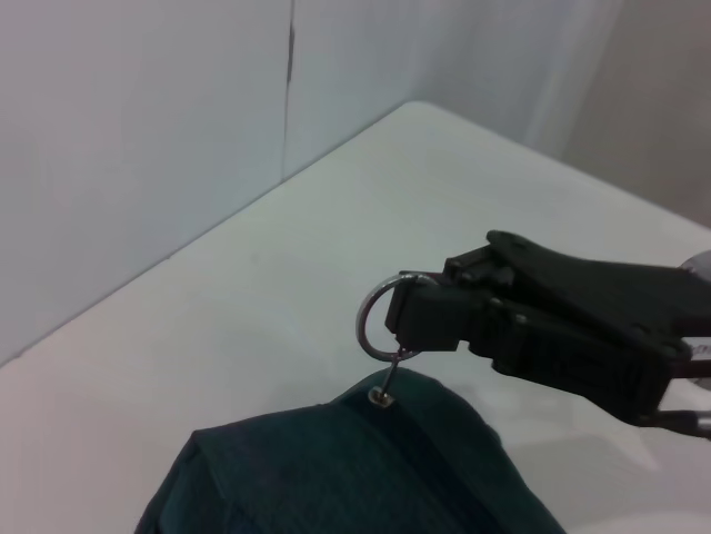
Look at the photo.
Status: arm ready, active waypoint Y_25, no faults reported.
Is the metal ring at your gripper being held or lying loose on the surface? The metal ring is being held in the gripper.
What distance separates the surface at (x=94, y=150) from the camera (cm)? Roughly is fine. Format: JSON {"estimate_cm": 40}
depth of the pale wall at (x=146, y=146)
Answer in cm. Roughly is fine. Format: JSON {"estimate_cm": 44}
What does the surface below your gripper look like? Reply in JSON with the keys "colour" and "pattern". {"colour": "white", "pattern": "plain"}
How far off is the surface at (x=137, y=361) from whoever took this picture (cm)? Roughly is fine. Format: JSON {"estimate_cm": 45}
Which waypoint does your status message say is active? Waypoint Y_25
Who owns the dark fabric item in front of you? I can't tell from the photo who owns it.
